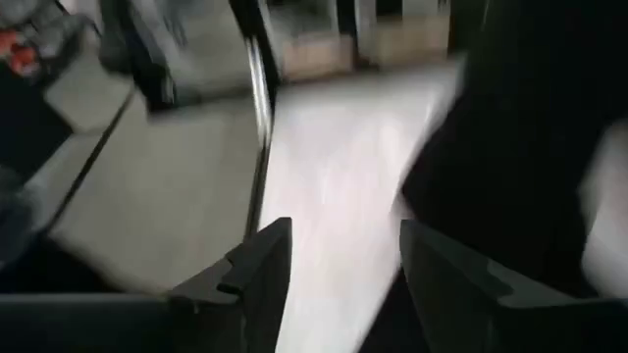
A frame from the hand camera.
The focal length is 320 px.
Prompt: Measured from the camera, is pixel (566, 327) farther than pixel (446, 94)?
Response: nope

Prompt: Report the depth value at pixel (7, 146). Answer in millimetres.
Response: 1803 mm

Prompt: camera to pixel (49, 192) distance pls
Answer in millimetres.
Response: 1797 mm

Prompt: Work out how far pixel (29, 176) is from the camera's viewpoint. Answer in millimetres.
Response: 1898 mm

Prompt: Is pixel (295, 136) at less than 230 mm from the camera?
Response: nope

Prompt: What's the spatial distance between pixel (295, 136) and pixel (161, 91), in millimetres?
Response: 300 mm

